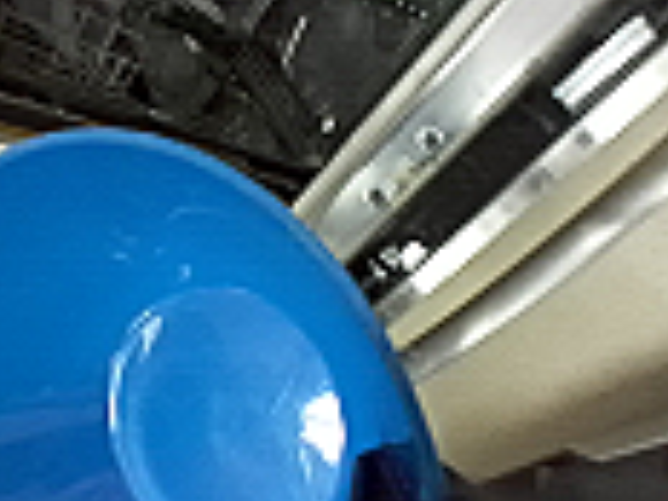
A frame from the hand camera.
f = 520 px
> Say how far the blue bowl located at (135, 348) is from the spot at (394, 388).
Just about 5.0 in.
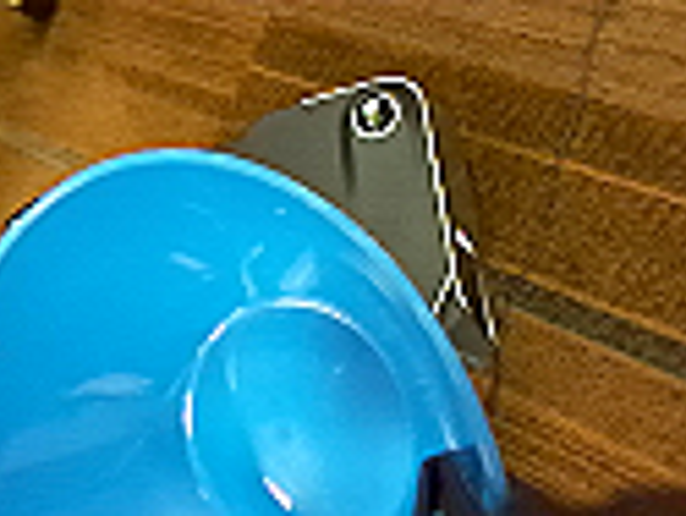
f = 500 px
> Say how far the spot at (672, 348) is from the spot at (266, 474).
Just about 25.9 in.
